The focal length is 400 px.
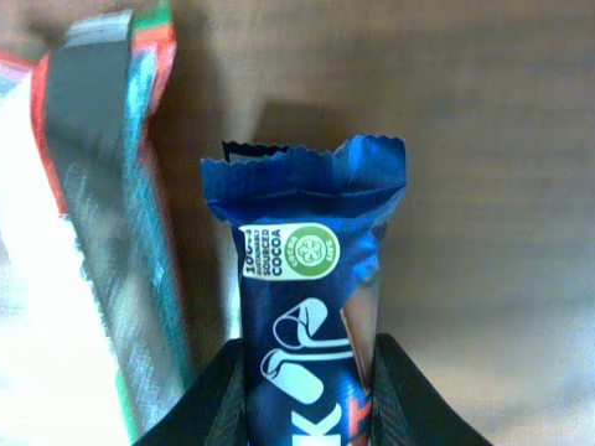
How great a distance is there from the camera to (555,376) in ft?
0.337

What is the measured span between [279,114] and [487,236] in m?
0.055

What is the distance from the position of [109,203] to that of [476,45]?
0.078 metres

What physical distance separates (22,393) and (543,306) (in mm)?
141

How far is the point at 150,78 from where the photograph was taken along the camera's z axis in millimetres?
72

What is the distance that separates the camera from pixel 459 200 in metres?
0.091

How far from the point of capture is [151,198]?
7.6 cm

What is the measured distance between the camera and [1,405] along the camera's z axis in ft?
0.376

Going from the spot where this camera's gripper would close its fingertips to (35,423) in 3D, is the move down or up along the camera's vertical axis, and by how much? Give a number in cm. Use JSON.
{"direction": "down", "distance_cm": 2.3}

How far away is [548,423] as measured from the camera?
0.107 m

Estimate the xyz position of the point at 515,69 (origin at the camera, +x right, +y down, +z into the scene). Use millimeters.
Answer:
(45, -32, 82)

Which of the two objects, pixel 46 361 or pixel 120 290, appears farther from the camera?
pixel 46 361

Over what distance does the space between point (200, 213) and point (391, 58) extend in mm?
54

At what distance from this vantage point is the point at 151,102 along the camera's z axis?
0.075m

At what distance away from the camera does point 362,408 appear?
0.251 feet

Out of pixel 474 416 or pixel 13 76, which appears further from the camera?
pixel 474 416

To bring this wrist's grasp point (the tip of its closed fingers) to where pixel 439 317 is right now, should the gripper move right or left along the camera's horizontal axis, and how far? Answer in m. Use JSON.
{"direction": "right", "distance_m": 0.034}

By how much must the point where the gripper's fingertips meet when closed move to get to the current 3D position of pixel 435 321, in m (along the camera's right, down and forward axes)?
(0.034, -0.010, 0.005)

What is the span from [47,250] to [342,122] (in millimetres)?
64

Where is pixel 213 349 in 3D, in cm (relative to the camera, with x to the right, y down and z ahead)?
(-2.2, 3.3, 10.5)

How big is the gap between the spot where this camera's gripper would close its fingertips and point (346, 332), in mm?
28

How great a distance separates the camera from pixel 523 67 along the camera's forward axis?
0.269 ft

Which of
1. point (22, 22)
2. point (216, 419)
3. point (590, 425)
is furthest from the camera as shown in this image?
point (590, 425)

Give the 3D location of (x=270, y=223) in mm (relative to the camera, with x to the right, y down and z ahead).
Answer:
(-4, 0, 69)

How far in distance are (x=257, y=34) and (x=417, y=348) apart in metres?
0.084

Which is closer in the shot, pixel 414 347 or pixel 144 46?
pixel 144 46

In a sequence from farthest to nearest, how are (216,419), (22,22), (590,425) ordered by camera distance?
(590,425)
(22,22)
(216,419)
